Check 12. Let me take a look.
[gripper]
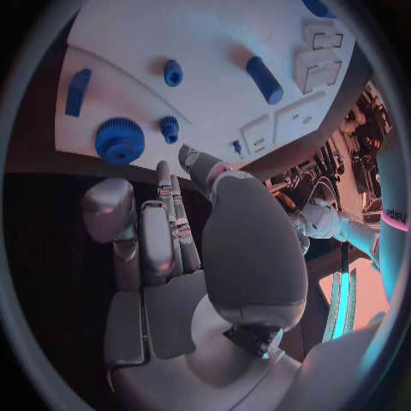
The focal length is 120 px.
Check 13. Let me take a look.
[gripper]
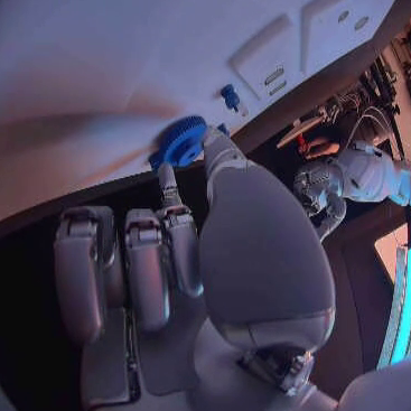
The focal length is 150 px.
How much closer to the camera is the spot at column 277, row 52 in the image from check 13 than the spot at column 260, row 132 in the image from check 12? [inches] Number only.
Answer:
3.6
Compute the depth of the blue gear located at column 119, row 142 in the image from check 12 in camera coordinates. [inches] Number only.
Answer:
3.8
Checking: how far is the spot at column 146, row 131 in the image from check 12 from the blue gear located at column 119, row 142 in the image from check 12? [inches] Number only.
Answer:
1.4
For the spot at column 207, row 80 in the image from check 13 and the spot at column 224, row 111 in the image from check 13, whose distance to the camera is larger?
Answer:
spot at column 224, row 111 in the image from check 13
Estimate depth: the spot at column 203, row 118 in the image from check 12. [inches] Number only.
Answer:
5.0
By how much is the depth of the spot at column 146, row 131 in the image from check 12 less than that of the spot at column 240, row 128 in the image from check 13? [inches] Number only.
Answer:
5.5
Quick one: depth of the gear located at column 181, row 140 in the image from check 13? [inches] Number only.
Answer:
5.6
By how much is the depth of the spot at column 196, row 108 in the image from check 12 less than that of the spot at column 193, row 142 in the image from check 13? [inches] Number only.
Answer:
1.6
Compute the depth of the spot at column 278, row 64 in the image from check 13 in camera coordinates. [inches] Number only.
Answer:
4.0
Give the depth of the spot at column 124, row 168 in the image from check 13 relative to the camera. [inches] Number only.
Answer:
6.3
